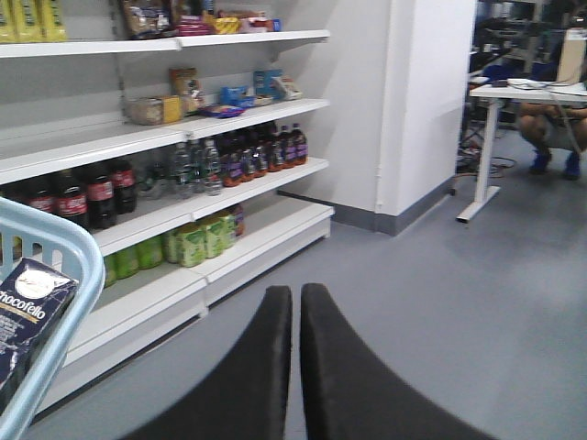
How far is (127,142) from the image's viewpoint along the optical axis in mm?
1454

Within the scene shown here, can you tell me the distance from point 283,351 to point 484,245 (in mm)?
2399

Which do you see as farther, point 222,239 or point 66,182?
point 222,239

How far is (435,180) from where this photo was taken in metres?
2.724

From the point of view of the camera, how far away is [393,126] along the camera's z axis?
223.0cm

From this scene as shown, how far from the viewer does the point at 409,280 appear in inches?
77.42

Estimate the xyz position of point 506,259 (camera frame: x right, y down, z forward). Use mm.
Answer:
(1006, 256, 2130)

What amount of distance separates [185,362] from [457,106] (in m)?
2.120

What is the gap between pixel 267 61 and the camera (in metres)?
2.302

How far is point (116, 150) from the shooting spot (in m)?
1.388

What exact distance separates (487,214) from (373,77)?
108.7 cm

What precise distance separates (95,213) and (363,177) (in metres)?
1.394

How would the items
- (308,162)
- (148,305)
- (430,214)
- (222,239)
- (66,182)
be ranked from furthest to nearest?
(430,214) → (308,162) → (222,239) → (148,305) → (66,182)

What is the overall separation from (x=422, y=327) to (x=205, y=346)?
0.780 meters

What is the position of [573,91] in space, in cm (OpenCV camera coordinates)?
(135.6, -54.9, 219.1)

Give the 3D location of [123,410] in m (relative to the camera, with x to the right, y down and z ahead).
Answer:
(-0.488, 0.598, 1.334)

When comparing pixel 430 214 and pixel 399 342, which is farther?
pixel 430 214

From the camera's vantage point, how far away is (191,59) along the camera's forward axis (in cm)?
189.0

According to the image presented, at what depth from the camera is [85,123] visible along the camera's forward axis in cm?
159.9

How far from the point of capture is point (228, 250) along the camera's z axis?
1.916m

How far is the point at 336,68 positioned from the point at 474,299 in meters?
1.281

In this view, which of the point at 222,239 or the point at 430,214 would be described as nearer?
the point at 222,239

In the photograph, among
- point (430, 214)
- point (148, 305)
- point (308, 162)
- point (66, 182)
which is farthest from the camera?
point (430, 214)
